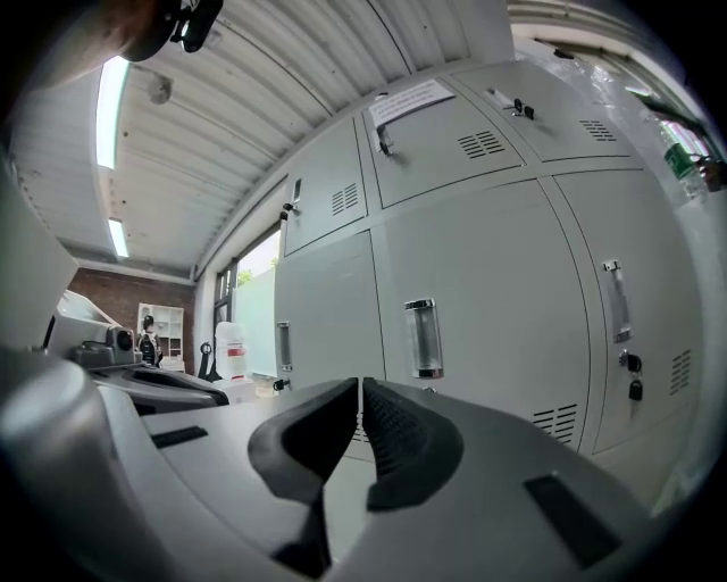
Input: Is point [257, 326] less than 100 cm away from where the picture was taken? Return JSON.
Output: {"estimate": false}
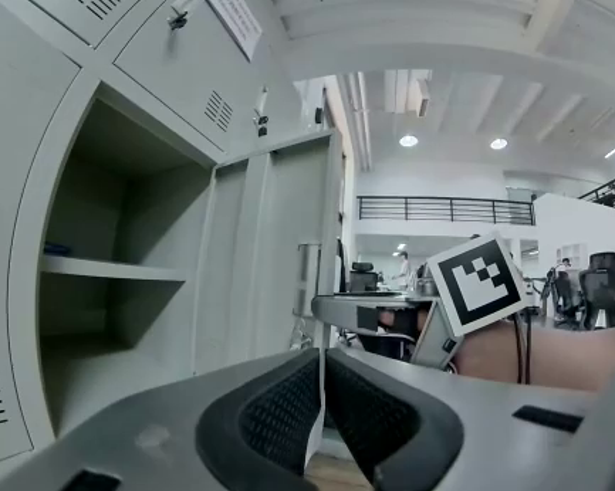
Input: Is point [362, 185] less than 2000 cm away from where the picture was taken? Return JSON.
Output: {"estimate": true}
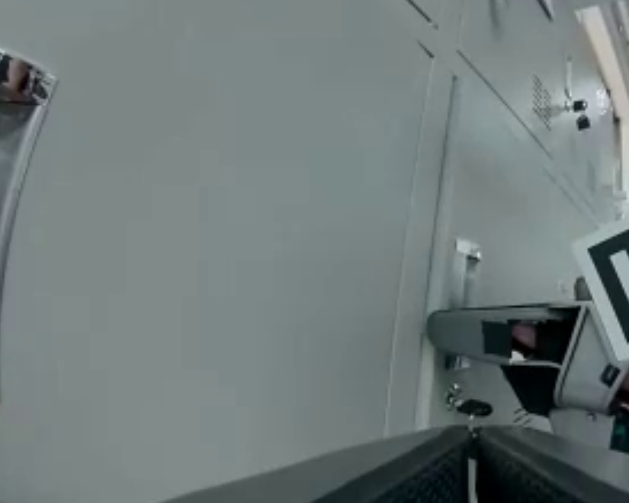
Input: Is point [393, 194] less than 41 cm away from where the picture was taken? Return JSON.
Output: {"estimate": true}
